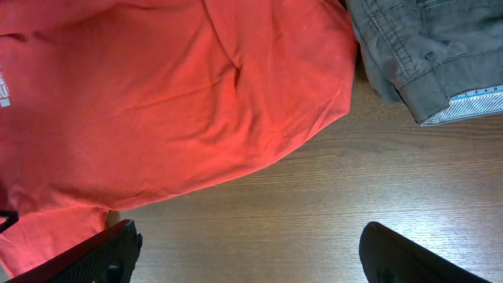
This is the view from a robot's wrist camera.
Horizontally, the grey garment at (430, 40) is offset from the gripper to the right.
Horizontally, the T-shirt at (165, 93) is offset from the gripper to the left.
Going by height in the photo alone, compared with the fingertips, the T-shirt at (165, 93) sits higher.
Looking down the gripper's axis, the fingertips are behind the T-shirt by 26 centimeters.
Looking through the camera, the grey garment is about 22 centimeters away.
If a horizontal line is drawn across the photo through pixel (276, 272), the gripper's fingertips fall above it.
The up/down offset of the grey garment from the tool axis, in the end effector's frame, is 6 centimeters up.
